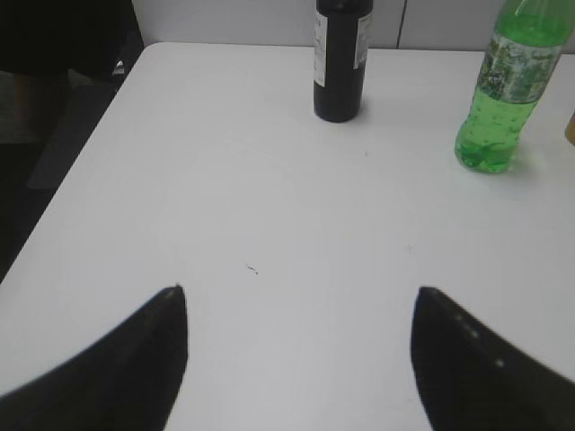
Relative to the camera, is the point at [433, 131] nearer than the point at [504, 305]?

no

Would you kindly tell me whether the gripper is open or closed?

The gripper is open, as its two fingertips are clearly apart with nothing between them.

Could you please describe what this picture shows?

It shows a mostly empty white tabletop seen from above, with a green bottle, a dark bottle-like object and a sliver of something orange-brown near the far edge, and two dark gripper fingertips at the bottom.

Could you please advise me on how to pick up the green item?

Please grip it gently around its sides and keep it upright, as it looks like a plastic bottle that could be squeezed or tipped over.

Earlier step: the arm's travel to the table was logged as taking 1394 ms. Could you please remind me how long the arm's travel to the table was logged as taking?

It was logged as taking 1394 ms.

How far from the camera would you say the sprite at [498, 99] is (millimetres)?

400 millimeters

